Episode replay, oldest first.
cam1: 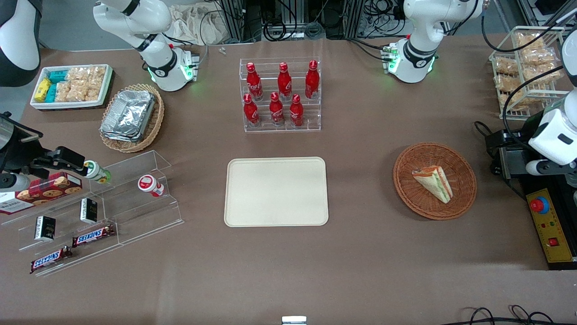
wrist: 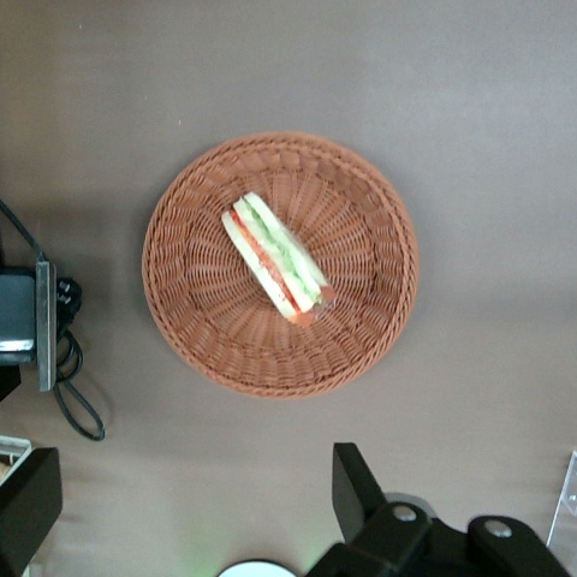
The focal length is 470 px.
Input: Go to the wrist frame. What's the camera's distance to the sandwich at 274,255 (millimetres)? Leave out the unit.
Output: 451
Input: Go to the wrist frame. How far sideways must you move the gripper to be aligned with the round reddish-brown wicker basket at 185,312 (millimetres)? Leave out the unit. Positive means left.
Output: +72
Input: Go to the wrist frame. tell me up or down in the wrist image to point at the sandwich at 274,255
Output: up
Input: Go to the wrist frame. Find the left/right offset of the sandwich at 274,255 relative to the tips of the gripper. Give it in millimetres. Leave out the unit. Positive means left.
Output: -29
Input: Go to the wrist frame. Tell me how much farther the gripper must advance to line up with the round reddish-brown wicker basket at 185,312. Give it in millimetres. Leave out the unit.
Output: 383
